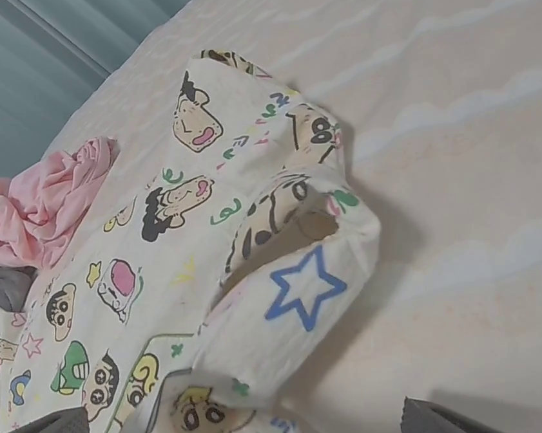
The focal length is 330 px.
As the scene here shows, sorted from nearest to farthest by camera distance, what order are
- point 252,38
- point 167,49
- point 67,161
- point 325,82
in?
point 325,82 → point 252,38 → point 67,161 → point 167,49

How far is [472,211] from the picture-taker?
0.119 meters

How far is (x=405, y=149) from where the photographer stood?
0.154 metres

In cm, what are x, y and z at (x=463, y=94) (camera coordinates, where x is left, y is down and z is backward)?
(-9.4, -6.0, -15.0)

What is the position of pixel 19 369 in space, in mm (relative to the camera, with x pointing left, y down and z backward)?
(257, 154, -263)

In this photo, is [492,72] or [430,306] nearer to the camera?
[430,306]

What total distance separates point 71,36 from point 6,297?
134.1cm

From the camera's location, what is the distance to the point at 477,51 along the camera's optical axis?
0.157m

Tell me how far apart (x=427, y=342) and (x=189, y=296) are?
0.115 meters

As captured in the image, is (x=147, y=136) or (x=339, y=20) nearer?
(x=339, y=20)

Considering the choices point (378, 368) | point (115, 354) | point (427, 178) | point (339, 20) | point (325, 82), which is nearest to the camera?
point (378, 368)

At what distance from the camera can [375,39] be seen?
21.7 centimetres

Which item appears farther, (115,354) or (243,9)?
(243,9)

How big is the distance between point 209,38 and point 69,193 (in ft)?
1.036

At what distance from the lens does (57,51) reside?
127.6 centimetres

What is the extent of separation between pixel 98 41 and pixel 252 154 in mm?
1529

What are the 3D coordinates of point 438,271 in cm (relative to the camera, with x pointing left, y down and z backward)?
(-6.2, 1.9, -11.6)

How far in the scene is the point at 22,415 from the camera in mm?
230

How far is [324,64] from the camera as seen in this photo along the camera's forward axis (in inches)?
9.43

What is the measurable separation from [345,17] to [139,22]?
1.337m

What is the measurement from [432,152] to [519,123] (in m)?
0.040

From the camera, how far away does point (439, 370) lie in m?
0.097

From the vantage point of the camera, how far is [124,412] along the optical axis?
15.8cm
